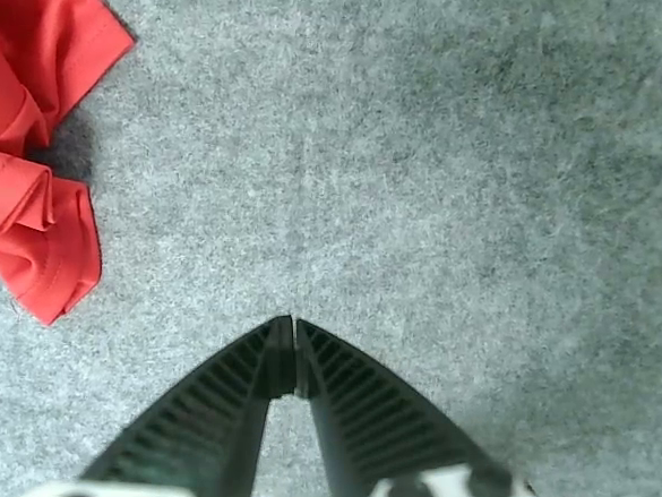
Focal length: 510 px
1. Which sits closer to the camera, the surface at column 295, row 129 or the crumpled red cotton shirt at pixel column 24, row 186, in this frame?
The crumpled red cotton shirt at pixel column 24, row 186.
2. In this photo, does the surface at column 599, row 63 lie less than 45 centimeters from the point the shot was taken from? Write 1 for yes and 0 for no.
1
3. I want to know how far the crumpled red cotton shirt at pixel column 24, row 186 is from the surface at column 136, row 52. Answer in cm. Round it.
Approximately 7 centimeters.
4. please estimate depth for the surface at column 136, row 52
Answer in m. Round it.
Approximately 0.21 meters.
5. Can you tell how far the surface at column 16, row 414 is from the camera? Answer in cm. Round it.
Approximately 25 centimeters.
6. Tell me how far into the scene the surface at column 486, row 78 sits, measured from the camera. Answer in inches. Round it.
Approximately 8 inches.
